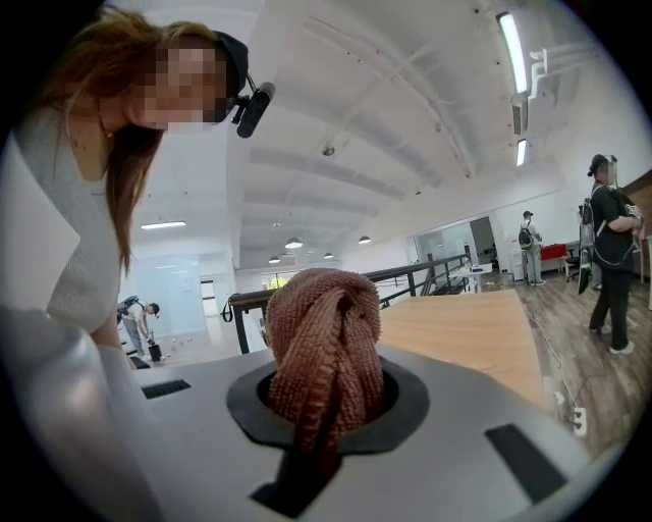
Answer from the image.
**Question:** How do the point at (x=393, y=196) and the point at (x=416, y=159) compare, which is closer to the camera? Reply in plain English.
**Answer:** Looking at the point at (x=393, y=196) and the point at (x=416, y=159), what sits nearer the lens is the point at (x=416, y=159).

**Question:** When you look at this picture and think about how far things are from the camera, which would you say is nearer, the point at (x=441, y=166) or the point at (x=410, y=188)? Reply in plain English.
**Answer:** Of the two, the point at (x=441, y=166) and the point at (x=410, y=188), the one nearest the camera is the point at (x=441, y=166).

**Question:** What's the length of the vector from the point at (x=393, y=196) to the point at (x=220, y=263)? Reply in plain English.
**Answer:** A string stretched from the point at (x=393, y=196) to the point at (x=220, y=263) would measure 22.6 ft.

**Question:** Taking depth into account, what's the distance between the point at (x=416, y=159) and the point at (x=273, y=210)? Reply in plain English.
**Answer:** The real-world distance between the point at (x=416, y=159) and the point at (x=273, y=210) is approximately 14.7 ft.

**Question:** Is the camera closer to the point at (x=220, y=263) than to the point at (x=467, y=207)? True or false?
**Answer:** false

